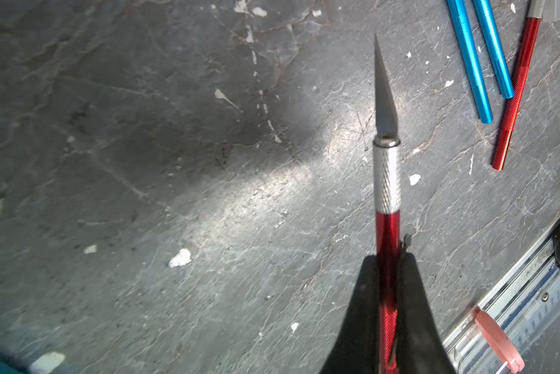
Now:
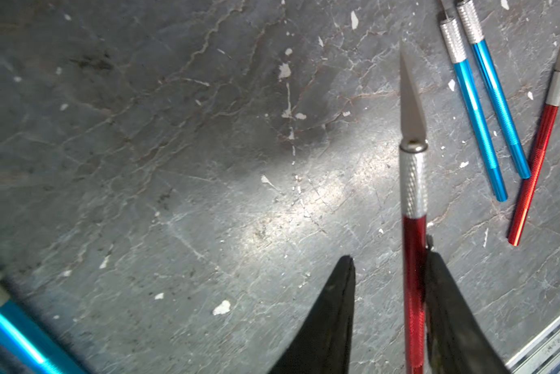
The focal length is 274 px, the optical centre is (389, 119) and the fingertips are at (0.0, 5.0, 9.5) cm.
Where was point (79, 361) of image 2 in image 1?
out of view
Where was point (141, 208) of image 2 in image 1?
[44, 131]
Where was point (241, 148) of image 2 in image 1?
[183, 50]
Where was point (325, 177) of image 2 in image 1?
[296, 93]
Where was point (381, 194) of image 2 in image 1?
[363, 116]
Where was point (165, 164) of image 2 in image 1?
[71, 69]
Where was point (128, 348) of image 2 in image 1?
[55, 319]
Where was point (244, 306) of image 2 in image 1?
[209, 254]
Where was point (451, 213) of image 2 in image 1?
[437, 138]
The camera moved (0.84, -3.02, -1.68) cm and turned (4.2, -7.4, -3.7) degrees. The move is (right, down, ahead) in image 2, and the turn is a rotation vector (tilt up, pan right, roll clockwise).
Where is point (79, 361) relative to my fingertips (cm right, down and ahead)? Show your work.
Same point in image 1: out of view, so can't triangulate
Depth ≈ 11.6 cm
Right of the camera ≈ -13.2 cm
Down from the camera ≈ 9.6 cm
From the fingertips = (right, down, depth) - fingertips = (-13.2, 9.6, 11.6) - (0.0, 5.0, 9.5) = (-13.2, 4.6, 2.1) cm
Between the fingers? no
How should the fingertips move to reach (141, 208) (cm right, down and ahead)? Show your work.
Same point in image 1: (44, 131)
Lens distortion: small
With the camera's turn undone = (44, 131) rotated by (-4.2, 7.4, 3.7) degrees = (122, 130)
Disparity in y = 130 - 208 = -78 px
Pixels from centre = 130 - 119 = 11 px
Depth = (focal length · move down - pixels from centre · move ahead) / disparity = (274 · (-3.02) - 11 · (-1.68)) / (-78) = (-827.48 - (-18.48)) / (-78) = -809 / (-78) = 10.4 cm
Right of the camera ≈ -9.4 cm
Down from the camera ≈ 3.2 cm
From the fingertips = (right, down, depth) - fingertips = (-9.4, 3.2, 10.4) - (0.0, 5.0, 9.5) = (-9.4, -1.8, 0.9) cm
Between the fingers? no
